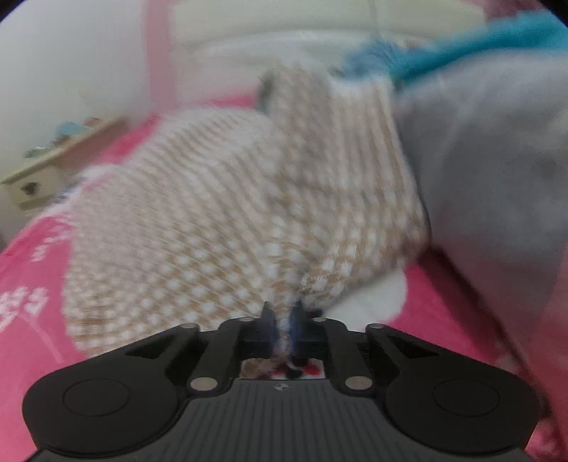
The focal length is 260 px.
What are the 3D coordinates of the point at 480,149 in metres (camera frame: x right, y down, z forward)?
(0.093, -0.044, 0.095)

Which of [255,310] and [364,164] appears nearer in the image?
[255,310]

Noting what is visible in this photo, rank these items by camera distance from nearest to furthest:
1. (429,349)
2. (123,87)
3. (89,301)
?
(429,349), (89,301), (123,87)

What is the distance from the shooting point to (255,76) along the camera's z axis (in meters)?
0.66

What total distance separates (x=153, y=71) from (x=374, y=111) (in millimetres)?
854

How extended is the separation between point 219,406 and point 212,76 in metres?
0.84

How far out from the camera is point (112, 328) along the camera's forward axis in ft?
0.46

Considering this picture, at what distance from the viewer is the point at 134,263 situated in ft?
0.54

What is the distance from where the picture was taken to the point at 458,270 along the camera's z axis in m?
0.15

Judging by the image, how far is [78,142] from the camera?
59.9cm

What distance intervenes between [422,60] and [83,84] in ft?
4.16

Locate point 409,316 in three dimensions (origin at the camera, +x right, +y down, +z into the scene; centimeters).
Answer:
(7.3, 4.3, 13.9)

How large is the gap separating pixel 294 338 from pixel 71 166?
2.830ft

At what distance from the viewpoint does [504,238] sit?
0.307 ft

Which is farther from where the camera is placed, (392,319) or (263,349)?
(392,319)

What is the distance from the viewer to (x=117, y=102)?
0.82m

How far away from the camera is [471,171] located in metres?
0.10

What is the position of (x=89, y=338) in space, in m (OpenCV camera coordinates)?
(-0.132, 0.065, 0.137)

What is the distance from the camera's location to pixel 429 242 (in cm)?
16.5

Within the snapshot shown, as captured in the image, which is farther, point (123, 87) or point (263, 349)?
point (123, 87)

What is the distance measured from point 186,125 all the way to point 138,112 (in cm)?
86.4

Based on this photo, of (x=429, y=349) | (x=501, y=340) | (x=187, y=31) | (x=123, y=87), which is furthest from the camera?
(x=123, y=87)
